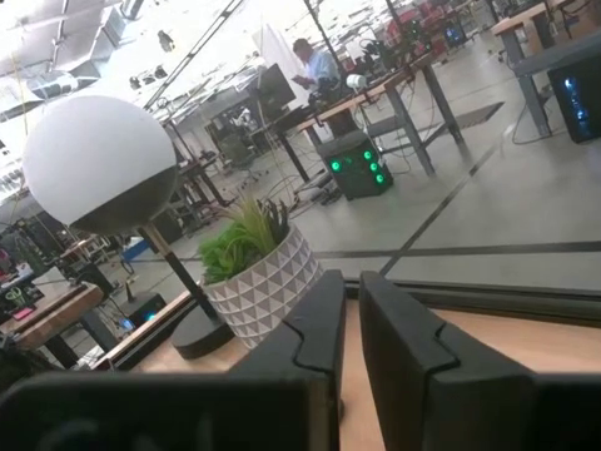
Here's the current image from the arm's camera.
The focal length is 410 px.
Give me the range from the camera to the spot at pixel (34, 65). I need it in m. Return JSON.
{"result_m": 3.535}
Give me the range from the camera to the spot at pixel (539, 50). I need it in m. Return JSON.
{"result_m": 2.634}
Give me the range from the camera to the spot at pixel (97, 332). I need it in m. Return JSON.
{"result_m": 1.998}
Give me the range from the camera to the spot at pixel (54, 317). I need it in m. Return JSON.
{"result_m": 1.639}
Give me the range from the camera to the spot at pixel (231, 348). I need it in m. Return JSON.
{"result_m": 0.582}
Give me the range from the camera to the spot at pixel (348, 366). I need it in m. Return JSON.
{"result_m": 0.405}
